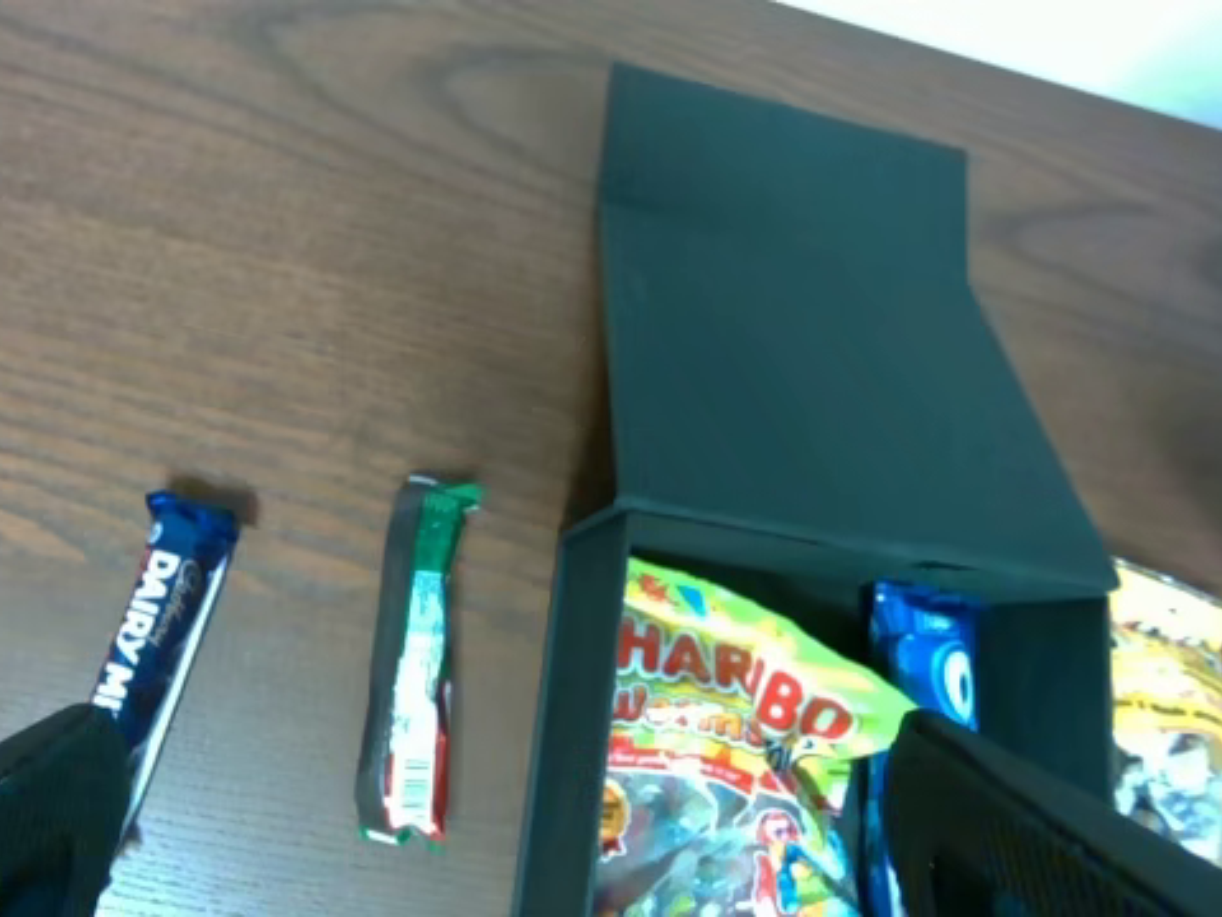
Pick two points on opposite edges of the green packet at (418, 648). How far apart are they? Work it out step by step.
Physical size ≈ 13.5 cm
Edge pixels: (395, 840), (439, 481)
Size in pixels = √((439 − 395)² + (840 − 481)²) = 362 px
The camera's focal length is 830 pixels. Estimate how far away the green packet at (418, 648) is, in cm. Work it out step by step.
Distance from the camera = focal length × physical size / size in pixels = 830 × 13.5 / 362 = 31.0 cm
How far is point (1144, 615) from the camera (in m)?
0.377
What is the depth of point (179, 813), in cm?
30.9
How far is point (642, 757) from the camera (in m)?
0.322
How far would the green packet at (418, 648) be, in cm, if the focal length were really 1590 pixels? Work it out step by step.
Distance from the camera = focal length × physical size / size in pixels = 1590 × 13.5 / 362 = 59.3 cm
